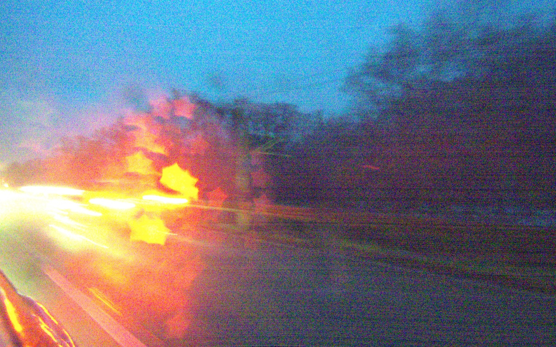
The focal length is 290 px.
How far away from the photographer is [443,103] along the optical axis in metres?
23.8

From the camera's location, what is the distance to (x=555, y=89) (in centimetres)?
2730

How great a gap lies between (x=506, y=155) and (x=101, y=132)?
247 ft

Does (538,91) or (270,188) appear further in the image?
(270,188)

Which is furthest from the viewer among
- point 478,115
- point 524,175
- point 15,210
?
point 524,175

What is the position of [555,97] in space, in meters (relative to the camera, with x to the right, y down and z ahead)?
(29.40, -7.62, 30.17)

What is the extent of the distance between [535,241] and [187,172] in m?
49.8

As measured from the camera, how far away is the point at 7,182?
120 ft

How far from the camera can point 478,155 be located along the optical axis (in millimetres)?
27993

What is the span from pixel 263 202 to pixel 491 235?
4.79 metres

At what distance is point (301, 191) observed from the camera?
36.5 meters

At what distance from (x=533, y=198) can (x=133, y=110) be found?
5879 cm

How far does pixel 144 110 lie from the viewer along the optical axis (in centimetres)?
5298

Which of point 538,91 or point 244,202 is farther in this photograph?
point 538,91

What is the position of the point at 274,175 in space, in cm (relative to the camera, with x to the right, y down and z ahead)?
(12, 43, 3753)

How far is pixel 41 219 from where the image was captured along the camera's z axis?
10.6 m

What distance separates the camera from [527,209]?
975 inches

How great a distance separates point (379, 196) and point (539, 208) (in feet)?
45.8

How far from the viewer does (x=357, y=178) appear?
942 inches

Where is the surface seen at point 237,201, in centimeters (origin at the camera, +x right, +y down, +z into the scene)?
(-102, 81, 823)

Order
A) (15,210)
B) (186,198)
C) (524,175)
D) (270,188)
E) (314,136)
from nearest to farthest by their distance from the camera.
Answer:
1. (186,198)
2. (15,210)
3. (524,175)
4. (270,188)
5. (314,136)

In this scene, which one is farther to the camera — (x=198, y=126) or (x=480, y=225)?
(x=198, y=126)

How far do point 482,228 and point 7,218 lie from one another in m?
14.9
